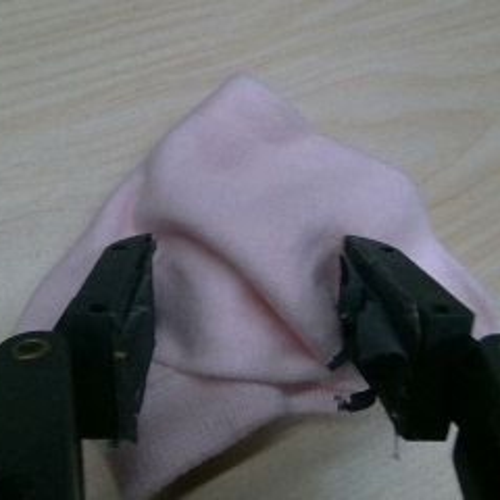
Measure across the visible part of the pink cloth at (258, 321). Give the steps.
Physical size ≈ 6.9 cm
Opposite edges: (150, 155), (317, 411)
Size in pixels = √((317 - 150)² + (411 - 155)²) = 306 px
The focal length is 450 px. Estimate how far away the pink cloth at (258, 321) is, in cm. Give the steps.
Depth = focal length · physical size / size in pixels = 450 · 6.9 / 306 = 10.1 cm
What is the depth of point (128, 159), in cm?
12.6
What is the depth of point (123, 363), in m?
0.069
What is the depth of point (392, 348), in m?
0.071
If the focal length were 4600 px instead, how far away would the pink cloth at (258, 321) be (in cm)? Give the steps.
Depth = focal length · physical size / size in pixels = 4600 · 6.9 / 306 = 103.7 cm
